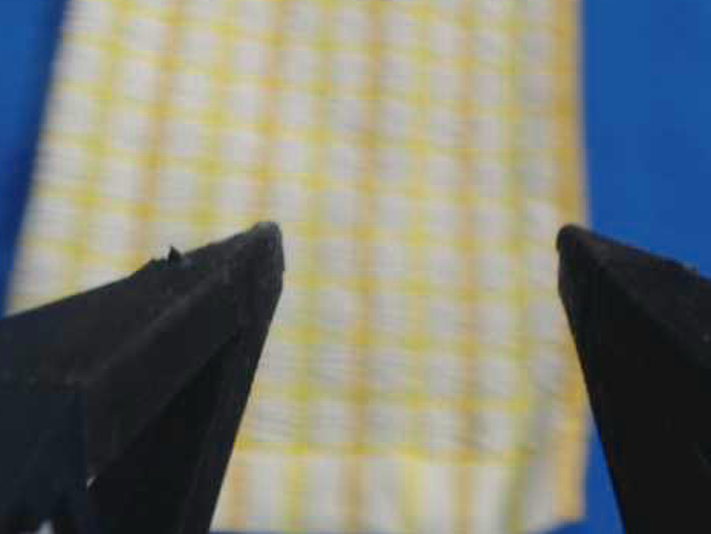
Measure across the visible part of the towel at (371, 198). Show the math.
Actual size: about 13.9 cm
Endpoints: (29, 198), (580, 198)
Apparent size = 580 - 29 = 551 px
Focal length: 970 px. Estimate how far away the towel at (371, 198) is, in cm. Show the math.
Depth = focal length * actual size / apparent size = 970 * 13.9 / 551 = 24.5 cm
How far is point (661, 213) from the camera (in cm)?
26.9
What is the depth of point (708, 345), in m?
0.10
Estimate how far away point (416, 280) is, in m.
0.24
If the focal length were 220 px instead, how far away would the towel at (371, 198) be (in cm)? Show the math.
Depth = focal length * actual size / apparent size = 220 * 13.9 / 551 = 5.5 cm
